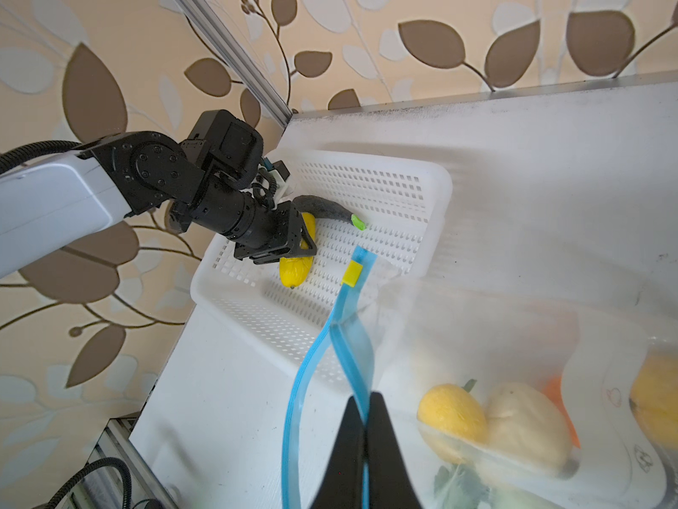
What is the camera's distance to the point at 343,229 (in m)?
0.485

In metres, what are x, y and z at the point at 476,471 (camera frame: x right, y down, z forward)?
(0.112, 0.164, 0.224)

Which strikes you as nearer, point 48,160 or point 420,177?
point 48,160

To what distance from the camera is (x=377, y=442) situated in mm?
72

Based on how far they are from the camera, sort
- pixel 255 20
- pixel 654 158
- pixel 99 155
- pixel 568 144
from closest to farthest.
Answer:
pixel 99 155 → pixel 654 158 → pixel 568 144 → pixel 255 20

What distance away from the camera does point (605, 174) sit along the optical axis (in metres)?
0.311

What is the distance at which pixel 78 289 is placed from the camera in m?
0.535

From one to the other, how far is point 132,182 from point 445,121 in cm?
44.3

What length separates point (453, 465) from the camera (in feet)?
0.777

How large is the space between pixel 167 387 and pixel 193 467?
0.158m

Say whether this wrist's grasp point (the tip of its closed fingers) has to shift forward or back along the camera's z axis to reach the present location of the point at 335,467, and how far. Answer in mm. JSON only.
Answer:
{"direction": "back", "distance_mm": 28}

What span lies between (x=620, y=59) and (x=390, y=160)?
0.337 m

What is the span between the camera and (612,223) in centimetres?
29.0

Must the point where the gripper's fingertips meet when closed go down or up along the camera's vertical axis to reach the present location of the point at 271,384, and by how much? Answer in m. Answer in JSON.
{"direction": "down", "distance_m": 0.136}

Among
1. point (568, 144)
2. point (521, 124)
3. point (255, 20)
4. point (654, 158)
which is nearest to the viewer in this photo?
point (654, 158)

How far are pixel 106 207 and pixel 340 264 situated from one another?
0.945ft

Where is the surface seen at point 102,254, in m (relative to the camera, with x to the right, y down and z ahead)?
(-0.418, -0.001, 0.551)

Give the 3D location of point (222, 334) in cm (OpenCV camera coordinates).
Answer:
(-20.9, 13.6, 54.5)

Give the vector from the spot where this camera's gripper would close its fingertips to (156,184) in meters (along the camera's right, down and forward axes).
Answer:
(-0.174, -0.108, 0.181)

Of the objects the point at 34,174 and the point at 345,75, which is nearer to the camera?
the point at 34,174

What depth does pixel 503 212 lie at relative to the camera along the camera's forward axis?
359 millimetres

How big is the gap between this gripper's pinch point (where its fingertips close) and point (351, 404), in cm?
1.1

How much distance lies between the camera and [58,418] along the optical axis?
0.548 m

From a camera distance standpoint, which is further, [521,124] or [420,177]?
[521,124]

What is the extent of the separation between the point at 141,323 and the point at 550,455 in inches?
27.27

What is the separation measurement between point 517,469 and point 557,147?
0.359 metres

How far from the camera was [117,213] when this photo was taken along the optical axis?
26.1 centimetres
